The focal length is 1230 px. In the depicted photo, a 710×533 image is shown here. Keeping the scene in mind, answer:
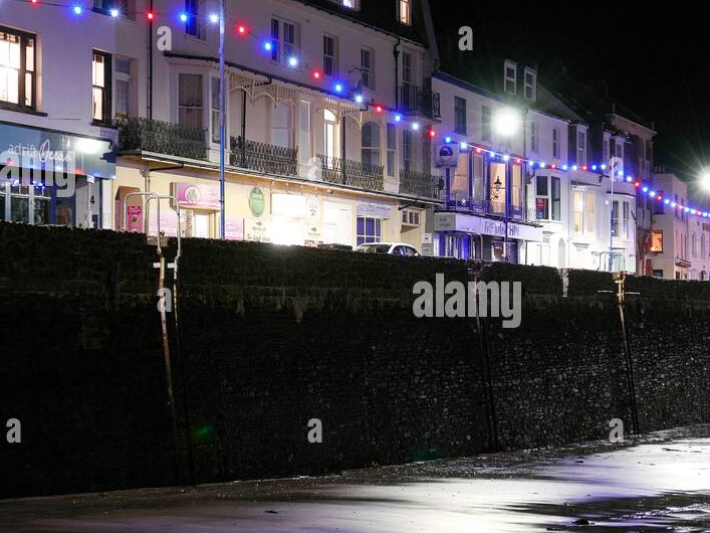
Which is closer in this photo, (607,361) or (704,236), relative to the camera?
(607,361)

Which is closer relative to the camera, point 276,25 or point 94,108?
point 94,108

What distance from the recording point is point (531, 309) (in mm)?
28089

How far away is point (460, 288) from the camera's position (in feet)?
83.9

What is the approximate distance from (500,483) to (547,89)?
136ft

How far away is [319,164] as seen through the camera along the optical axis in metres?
38.1

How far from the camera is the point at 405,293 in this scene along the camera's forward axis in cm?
2362

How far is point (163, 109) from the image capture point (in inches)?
1277

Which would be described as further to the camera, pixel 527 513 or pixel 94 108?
pixel 94 108

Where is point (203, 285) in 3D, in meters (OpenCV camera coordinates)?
(-2.28, 0.29, 18.92)

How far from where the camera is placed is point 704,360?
1465 inches

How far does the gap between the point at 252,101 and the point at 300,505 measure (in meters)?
21.4

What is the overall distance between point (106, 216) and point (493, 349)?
1040cm

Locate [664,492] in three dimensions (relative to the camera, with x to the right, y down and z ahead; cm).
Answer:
(484, 352, 1879)

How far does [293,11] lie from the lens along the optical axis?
3749 cm

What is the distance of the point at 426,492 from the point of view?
18172mm

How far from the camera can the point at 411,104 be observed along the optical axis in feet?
143

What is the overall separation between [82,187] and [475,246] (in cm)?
2157

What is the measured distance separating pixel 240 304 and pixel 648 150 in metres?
52.7

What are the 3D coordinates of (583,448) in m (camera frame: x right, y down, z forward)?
(5.15, 4.08, 27.26)

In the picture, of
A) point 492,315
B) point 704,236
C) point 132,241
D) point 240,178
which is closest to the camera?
point 132,241

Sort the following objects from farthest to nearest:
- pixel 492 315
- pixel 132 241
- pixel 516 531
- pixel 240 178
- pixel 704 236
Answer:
pixel 704 236
pixel 240 178
pixel 492 315
pixel 132 241
pixel 516 531

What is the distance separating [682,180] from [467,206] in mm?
28108
